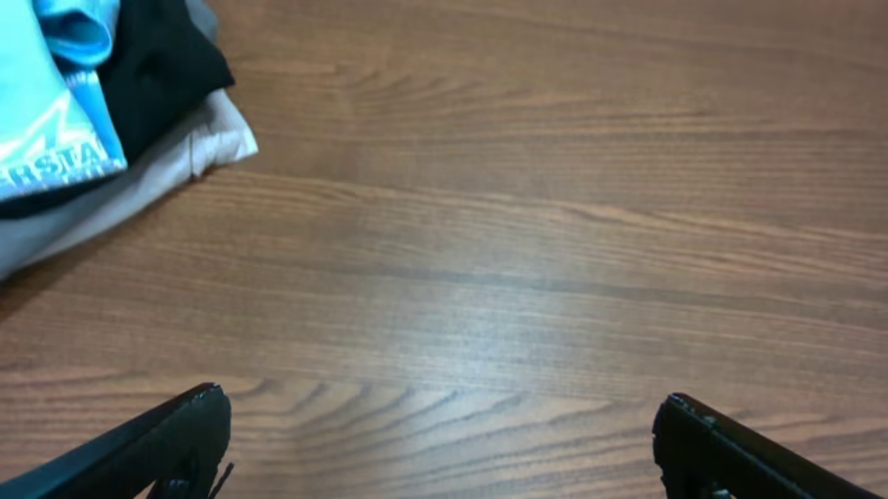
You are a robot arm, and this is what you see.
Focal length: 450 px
What's the forward offset of the black cloth at pixel <164, 69> from the fingertips along the tool axis, in centimeters?
22.3 centimeters.
For a student exercise: find the displacement, in the gripper frame, from the fingertips to the blue garment at pixel <53, 154>. Report lengths in centimeters.
Left: 20.7 centimeters, up: 1.4 centimeters and forward: 16.2 centimeters.
Which way is the black cloth at pixel <164, 69>, left or right of the gripper jaws?
Left.
